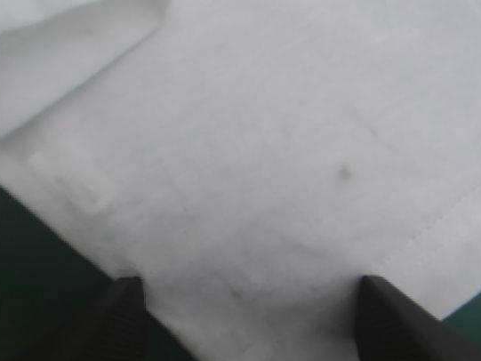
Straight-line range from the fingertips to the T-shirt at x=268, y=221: 26 millimeters.
